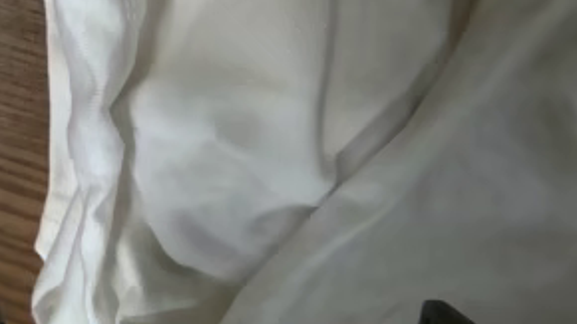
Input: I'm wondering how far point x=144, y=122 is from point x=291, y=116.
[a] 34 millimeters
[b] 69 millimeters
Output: a
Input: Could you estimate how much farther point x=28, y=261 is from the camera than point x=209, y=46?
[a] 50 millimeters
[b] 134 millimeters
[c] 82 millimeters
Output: a
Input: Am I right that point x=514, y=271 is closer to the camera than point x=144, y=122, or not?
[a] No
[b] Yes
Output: a
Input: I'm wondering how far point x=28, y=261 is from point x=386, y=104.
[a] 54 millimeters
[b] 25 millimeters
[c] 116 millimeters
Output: c
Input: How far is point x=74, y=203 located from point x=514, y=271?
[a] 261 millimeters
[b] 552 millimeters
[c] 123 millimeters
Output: c
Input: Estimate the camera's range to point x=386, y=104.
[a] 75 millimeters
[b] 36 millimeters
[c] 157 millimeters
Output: c
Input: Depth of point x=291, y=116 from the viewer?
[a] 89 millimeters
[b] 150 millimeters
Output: b
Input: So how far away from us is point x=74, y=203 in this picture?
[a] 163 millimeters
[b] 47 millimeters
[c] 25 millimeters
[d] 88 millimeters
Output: a
